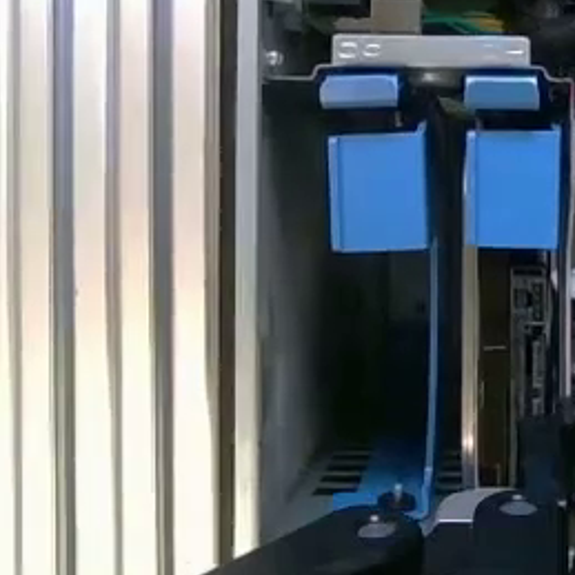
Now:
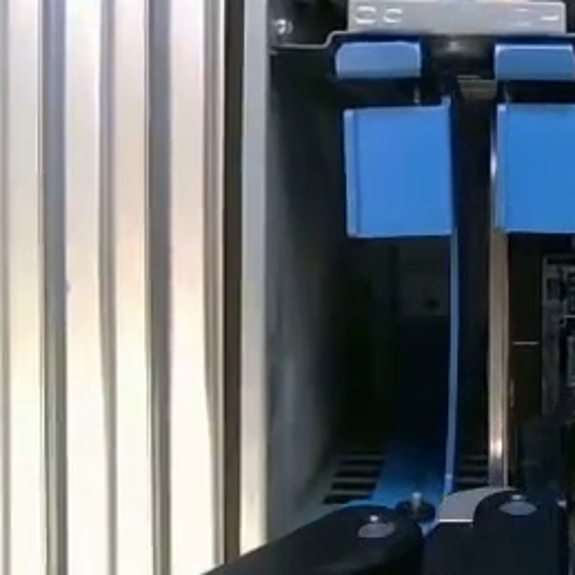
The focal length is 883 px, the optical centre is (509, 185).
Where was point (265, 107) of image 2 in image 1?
[256, 136]
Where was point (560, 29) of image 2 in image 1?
[525, 62]
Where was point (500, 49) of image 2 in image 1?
[470, 81]
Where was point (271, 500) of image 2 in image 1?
[264, 494]
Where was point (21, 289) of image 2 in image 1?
[31, 295]
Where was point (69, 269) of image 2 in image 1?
[77, 276]
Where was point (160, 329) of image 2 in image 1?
[163, 332]
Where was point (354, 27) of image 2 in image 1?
[337, 61]
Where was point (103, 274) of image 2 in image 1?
[108, 280]
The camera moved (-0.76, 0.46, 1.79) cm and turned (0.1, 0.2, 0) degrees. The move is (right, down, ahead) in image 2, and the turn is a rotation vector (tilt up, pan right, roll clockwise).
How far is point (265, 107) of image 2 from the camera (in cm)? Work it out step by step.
Same point in image 1: (256, 136)
Lens distortion: small
Corrected for the turn = (256, 136) rotated by (-0.1, -0.2, 0) degrees = (253, 137)
Disparity in y = 137 - 107 = 30 px
Pixels from centre = 137 - 185 = -48 px
Depth = (focal length × move down - pixels from centre × move ahead) / disparity = (883 × 0.46 - (-48) × 1.79) / 30 = (406.18 - (-85.92)) / 30 = 492.1 / 30 = 16.4 cm
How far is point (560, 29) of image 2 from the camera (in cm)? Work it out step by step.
Same point in image 1: (525, 62)
Lens distortion: small
Corrected for the turn = (525, 62) rotated by (-0.1, -0.2, 0) degrees = (522, 64)
Disparity in x = 522 - 560 = -38 px
Pixels from centre = 522 - 509 = 13 px
Depth = (focal length × move right - pixels from centre × move ahead) / disparity = (883 × (-0.76) - 13 × 1.79) / (-38) = (-671.08 - 23.27) / (-38) = -694.35 / (-38) = 18.3 cm
